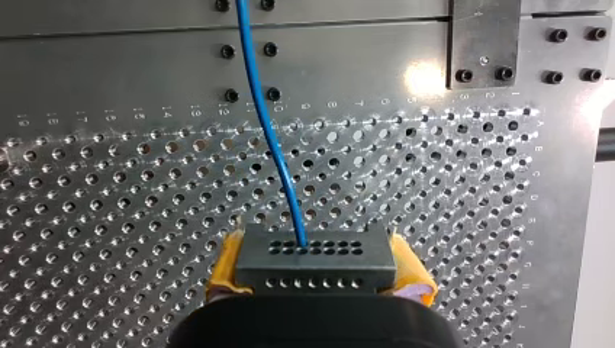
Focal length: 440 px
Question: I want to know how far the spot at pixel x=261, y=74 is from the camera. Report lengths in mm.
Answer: About 314 mm from the camera.

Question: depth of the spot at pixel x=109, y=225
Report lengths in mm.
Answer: About 333 mm.

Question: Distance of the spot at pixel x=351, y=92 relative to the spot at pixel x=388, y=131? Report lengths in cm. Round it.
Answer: It's about 4 cm.

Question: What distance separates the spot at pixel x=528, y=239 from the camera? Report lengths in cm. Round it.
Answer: I'd say 37 cm.

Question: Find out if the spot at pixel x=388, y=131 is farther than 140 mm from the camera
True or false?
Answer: True.

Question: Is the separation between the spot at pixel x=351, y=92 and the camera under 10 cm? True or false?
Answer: False.

